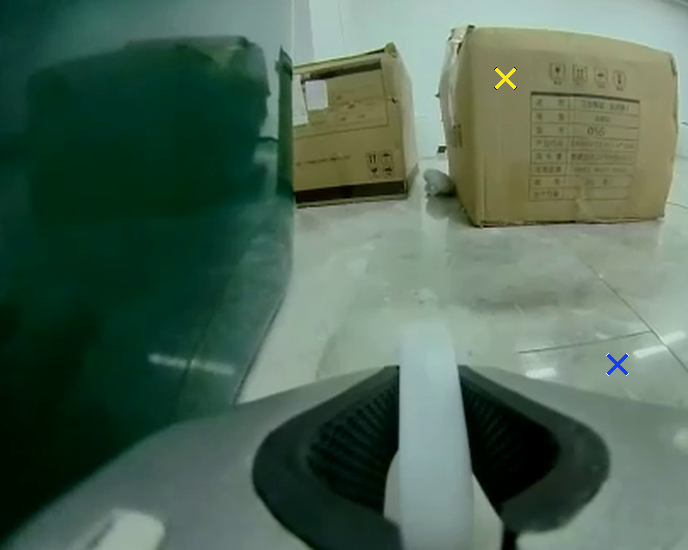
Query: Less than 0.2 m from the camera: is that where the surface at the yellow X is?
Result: no
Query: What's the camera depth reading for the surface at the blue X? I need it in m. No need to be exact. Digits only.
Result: 0.16
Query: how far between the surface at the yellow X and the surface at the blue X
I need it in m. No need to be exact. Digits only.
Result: 0.52
